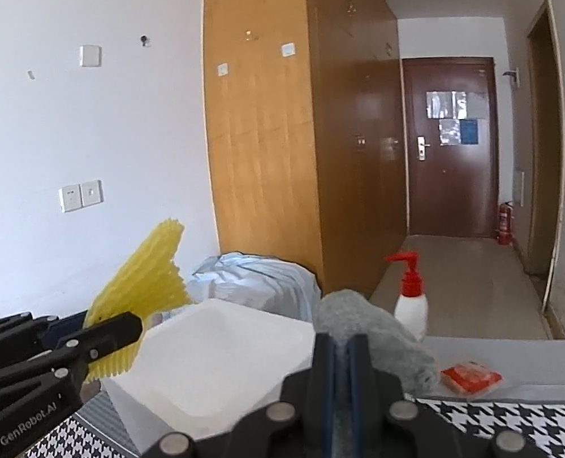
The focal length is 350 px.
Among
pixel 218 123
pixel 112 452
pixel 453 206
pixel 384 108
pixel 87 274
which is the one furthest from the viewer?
pixel 453 206

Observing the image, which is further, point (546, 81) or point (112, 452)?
point (546, 81)

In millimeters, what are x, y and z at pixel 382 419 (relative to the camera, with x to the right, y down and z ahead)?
(23, 46, 72)

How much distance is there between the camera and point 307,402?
0.082 metres

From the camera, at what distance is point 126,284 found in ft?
0.592

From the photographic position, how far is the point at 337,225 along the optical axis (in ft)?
5.704

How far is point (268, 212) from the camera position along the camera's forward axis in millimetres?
1648

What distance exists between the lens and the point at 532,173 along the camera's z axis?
2.221 meters

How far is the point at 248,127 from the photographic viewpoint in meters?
1.585

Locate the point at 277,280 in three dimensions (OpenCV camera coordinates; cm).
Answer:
(-2.1, 22.1, 147.2)

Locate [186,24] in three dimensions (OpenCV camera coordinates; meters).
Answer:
(-0.516, -1.021, 1.479)

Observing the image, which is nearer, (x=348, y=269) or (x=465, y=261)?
(x=348, y=269)

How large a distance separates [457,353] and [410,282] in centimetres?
20.2

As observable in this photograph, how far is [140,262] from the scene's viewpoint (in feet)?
0.601

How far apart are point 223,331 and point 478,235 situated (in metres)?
3.760

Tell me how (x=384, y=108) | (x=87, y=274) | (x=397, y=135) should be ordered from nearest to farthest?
1. (x=87, y=274)
2. (x=384, y=108)
3. (x=397, y=135)

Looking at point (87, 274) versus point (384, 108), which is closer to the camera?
point (87, 274)

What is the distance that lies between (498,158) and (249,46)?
2.949m

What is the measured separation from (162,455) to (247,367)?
32.1 centimetres

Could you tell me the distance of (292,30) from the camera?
1371mm

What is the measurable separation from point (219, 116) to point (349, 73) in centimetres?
79.9

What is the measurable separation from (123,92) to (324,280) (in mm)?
1235

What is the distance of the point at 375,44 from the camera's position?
240.9 cm
